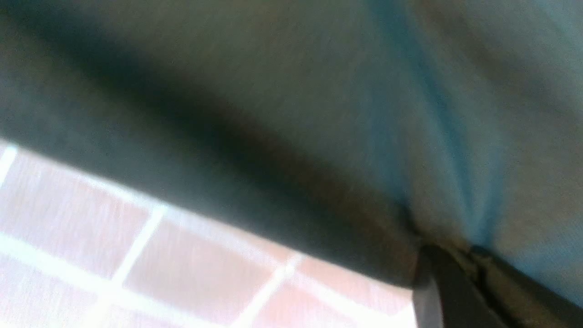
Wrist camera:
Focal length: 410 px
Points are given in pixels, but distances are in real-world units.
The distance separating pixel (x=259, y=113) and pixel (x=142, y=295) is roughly 8 centimeters.
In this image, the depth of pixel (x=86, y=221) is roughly 13 centimeters.
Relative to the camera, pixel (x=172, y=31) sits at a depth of 11 centimeters.
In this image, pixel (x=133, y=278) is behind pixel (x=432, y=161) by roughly 2 centimeters.
